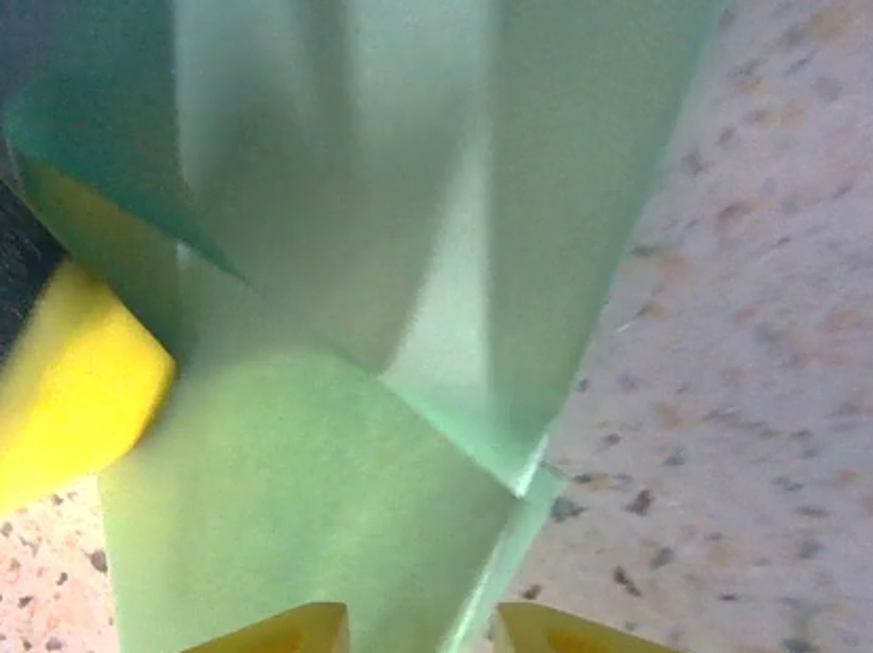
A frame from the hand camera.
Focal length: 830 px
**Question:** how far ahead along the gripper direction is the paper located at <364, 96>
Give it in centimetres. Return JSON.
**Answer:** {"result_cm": 5.0}

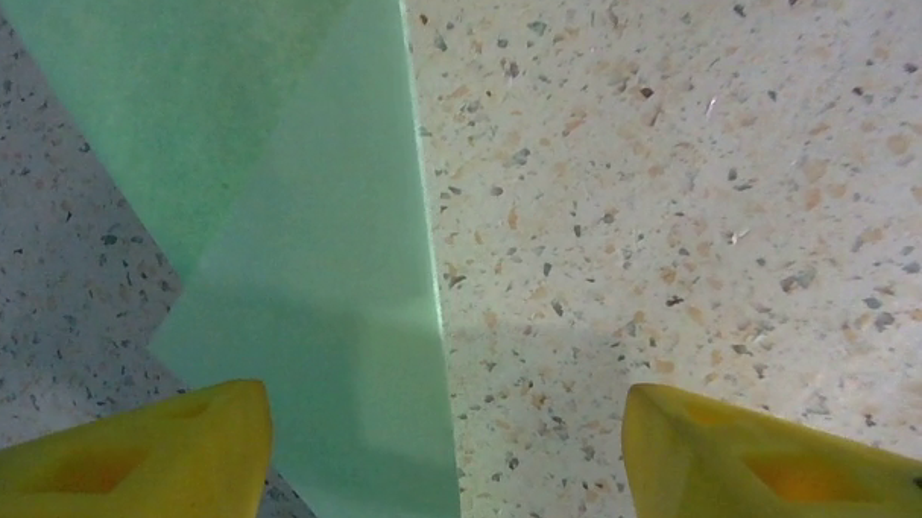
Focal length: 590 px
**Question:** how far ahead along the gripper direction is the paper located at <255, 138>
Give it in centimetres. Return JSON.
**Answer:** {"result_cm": 6.4}

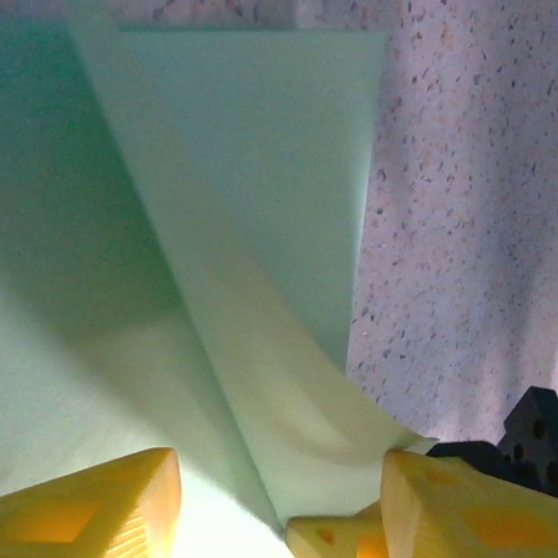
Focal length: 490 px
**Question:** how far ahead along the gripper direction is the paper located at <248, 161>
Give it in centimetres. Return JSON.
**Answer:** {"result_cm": 3.9}

